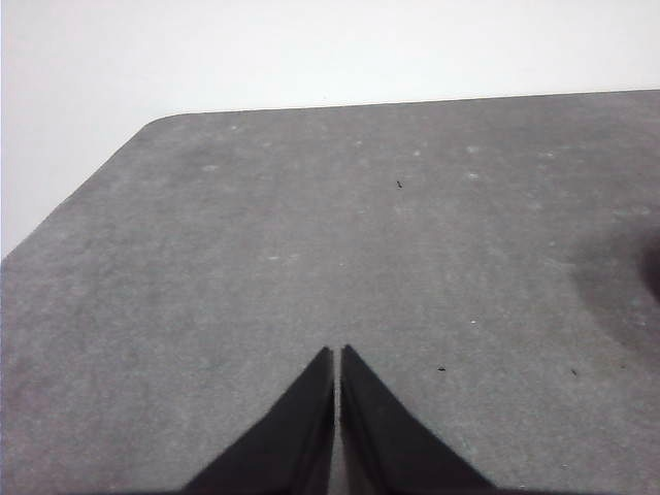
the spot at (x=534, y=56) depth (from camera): 66 cm.
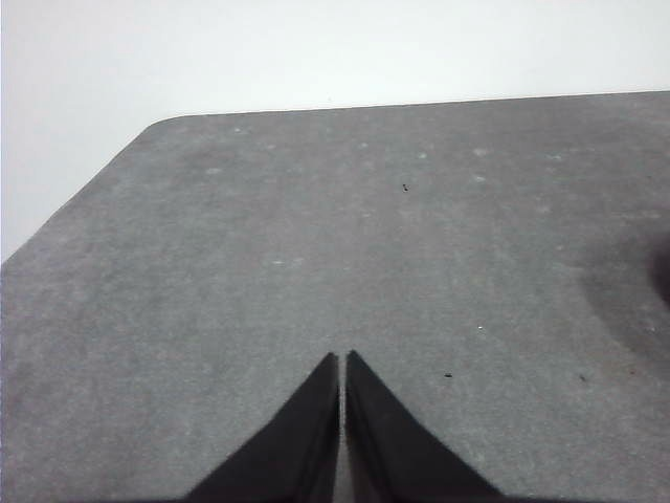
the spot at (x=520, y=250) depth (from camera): 37 cm.
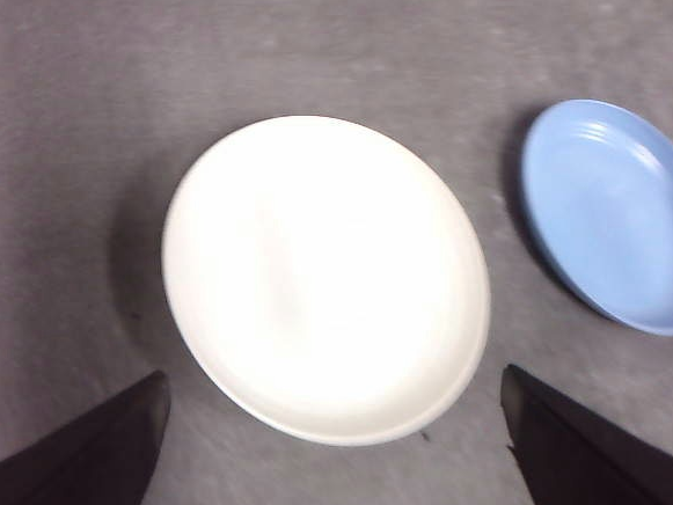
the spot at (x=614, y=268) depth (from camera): 42 cm.
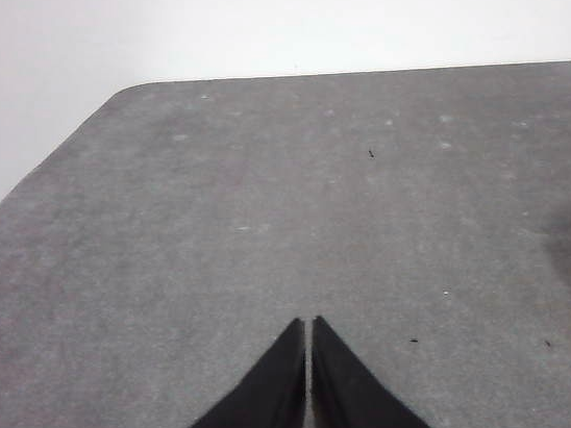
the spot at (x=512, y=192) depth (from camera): 39 cm.
